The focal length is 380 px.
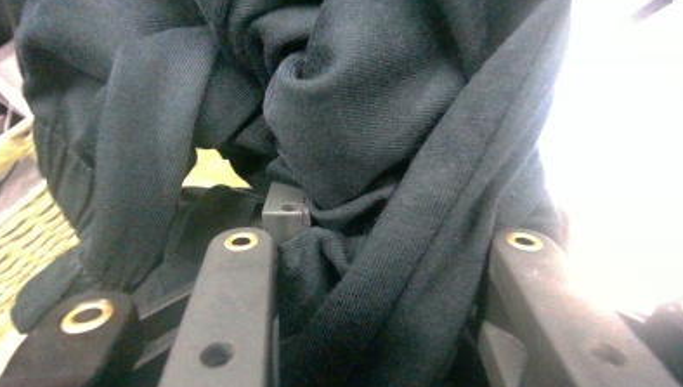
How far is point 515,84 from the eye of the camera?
0.233 ft

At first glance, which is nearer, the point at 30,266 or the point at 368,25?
the point at 368,25

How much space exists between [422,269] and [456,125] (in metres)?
0.029

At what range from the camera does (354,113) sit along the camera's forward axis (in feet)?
0.256

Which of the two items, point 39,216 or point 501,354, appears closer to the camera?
point 501,354

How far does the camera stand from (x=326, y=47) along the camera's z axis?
79 millimetres

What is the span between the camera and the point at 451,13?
0.074 meters

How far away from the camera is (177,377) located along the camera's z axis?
4.7cm

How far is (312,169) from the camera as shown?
0.086 m

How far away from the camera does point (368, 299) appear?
0.071m

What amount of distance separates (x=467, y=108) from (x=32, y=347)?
8.1 cm

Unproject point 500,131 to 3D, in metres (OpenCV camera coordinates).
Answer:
(0.030, -0.012, 0.071)

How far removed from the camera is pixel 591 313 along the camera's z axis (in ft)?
0.190

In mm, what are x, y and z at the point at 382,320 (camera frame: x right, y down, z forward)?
(8, 24, 72)

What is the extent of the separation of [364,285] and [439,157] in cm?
2.9

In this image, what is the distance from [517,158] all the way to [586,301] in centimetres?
3.1

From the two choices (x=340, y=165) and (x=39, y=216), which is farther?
(x=39, y=216)

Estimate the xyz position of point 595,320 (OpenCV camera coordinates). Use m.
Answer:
(0.038, 0.019, 0.056)

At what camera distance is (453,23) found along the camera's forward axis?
0.247 ft

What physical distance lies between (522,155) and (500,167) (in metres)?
0.010
